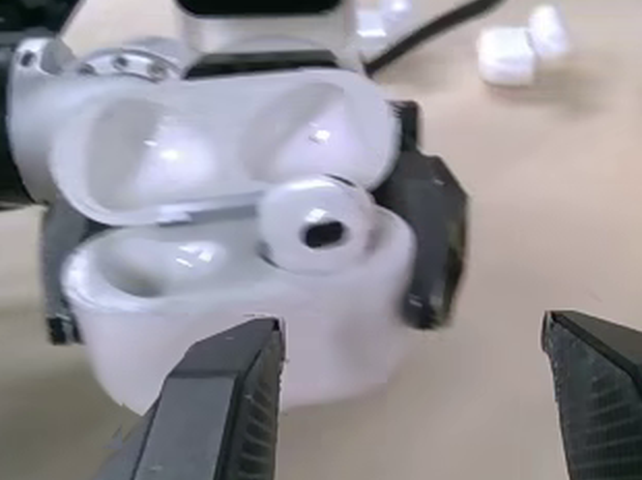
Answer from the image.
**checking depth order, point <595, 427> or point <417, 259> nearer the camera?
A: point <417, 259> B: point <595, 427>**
B

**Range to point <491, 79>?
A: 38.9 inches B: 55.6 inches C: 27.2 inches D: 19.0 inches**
D

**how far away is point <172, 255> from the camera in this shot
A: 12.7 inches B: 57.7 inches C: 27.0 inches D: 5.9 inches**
D

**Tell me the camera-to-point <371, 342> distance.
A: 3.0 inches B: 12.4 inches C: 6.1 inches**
C

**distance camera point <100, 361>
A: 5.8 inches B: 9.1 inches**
A

